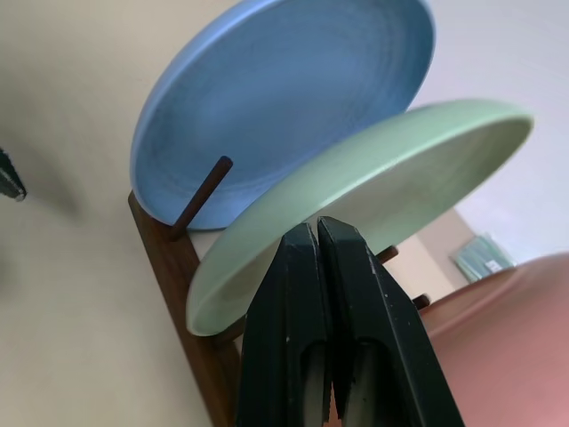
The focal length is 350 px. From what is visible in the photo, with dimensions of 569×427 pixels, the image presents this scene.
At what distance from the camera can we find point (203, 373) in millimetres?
201

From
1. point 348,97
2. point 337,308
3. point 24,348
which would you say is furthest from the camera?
point 348,97

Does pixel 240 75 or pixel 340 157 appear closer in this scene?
pixel 340 157

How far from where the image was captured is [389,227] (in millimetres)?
221

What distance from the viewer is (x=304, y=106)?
0.737ft

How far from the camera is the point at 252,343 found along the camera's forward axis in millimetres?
60

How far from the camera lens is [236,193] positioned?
0.851ft

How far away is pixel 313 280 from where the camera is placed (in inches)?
2.67

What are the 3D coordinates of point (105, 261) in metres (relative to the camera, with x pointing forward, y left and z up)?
(0.217, 0.109, -0.030)

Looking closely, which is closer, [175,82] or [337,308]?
[337,308]

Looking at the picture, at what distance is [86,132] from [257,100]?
0.481 feet

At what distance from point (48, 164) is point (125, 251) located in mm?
78

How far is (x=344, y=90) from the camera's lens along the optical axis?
0.747ft

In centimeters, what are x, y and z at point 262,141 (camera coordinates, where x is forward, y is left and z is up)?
(23.3, 1.2, 4.7)

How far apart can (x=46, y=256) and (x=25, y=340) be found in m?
0.047

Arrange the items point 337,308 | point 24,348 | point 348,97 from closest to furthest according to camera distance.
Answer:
point 337,308, point 24,348, point 348,97

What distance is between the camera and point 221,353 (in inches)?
8.23

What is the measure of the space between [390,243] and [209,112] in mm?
140

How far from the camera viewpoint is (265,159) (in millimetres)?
247

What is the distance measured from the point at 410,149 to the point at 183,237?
178mm

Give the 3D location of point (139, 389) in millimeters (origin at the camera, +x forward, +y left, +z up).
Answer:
(188, 76, -95)

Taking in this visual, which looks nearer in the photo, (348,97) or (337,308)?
(337,308)
